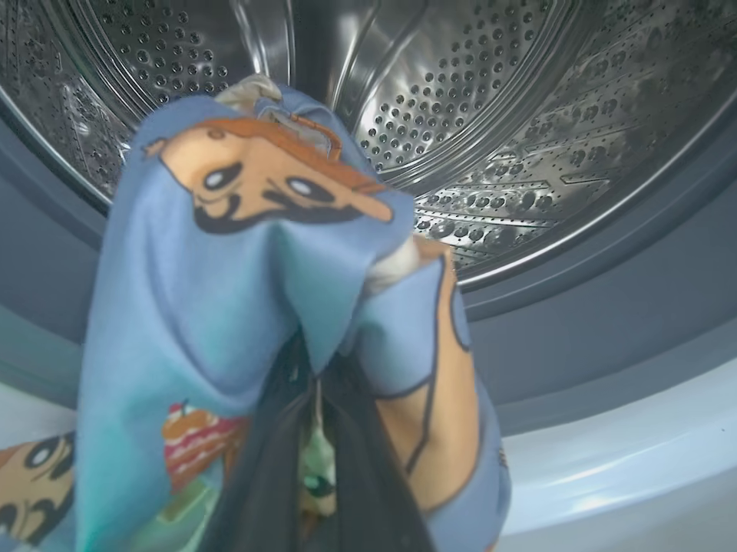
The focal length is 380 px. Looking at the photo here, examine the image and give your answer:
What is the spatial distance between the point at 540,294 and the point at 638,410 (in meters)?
0.059

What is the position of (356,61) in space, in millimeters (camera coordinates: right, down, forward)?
(-11, -208, 357)

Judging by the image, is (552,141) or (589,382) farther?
(552,141)

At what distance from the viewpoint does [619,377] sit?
0.144m

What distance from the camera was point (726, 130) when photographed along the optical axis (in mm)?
157

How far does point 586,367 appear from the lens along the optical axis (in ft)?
0.497

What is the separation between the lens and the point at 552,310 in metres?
0.174

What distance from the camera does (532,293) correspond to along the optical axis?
0.607 feet

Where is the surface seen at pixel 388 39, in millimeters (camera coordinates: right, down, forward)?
(20, -226, 354)

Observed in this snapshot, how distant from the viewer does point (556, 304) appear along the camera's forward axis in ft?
0.574

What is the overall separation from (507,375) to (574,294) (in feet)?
0.159

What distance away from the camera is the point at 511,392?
0.156 metres

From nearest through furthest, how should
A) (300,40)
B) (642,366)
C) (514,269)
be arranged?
1. (642,366)
2. (514,269)
3. (300,40)

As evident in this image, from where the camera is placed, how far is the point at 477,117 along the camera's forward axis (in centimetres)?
40.4

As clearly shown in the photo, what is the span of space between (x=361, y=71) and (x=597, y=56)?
0.682ft

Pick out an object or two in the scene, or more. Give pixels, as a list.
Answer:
- steel drum [527, 115]
- clothes [204, 306]

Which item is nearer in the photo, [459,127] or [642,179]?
[642,179]
